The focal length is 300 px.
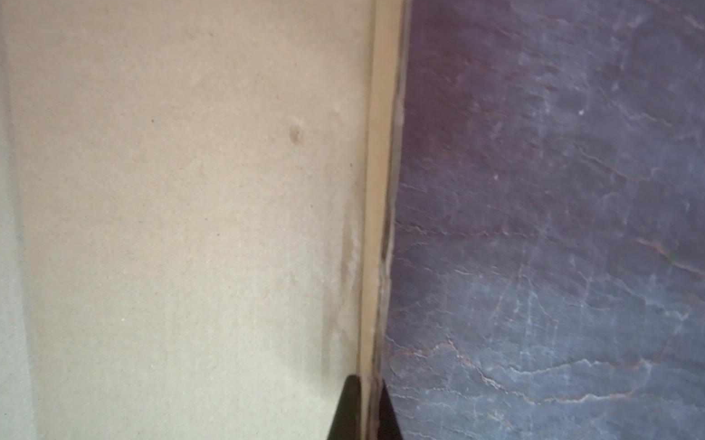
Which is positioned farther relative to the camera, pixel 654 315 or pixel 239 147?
pixel 654 315

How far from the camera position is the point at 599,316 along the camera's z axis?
7.30 inches

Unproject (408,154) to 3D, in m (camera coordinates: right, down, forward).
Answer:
(0.030, -0.033, 0.164)

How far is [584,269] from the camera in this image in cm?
18.2

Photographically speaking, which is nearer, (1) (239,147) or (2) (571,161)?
(1) (239,147)

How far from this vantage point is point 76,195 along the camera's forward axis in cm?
13.5

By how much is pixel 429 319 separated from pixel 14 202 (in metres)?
0.202

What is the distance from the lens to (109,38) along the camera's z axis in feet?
0.429

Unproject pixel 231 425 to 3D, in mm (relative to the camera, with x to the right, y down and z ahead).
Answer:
(-59, 94, 149)

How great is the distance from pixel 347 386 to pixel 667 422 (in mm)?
252

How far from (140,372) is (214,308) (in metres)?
0.044

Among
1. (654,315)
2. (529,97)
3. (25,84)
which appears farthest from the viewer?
(654,315)

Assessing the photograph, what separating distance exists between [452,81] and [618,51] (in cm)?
10.3

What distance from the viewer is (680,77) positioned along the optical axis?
0.179m

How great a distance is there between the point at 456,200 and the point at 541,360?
108 millimetres

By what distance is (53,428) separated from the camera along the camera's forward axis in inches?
5.64

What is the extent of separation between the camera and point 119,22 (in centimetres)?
13.0

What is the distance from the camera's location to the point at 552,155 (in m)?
0.174

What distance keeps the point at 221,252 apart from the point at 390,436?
0.342ft

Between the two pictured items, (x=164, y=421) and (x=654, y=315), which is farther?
(x=654, y=315)

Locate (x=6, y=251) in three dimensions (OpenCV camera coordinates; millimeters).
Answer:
(-150, 13, 135)

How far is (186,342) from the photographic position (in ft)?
0.470

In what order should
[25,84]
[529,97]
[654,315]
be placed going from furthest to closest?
[654,315] > [529,97] > [25,84]
